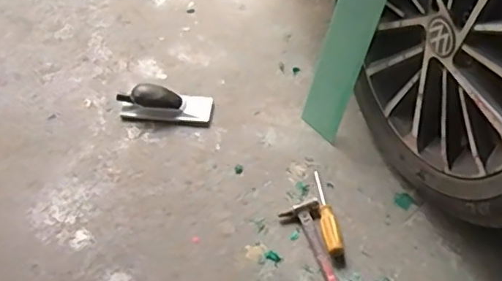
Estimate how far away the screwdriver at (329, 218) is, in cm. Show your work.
Edges: (313, 172), (342, 264)
Actual size across the line of sight ≈ 18.0 cm
Apparent size = √((342 - 313)² + (264 - 172)²) = 96 px
Focal length ≈ 560 px
Distance = focal length × actual size / apparent size = 560 × 18.0 / 96 = 105.0 cm
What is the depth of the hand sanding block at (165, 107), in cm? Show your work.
Edges: (117, 100), (213, 107)
Actual size across the line of sight ≈ 20.9 cm
Apparent size = √((213 - 117)² + (107 - 100)²) = 96 px
Distance = focal length × actual size / apparent size = 560 × 20.9 / 96 = 121.9 cm
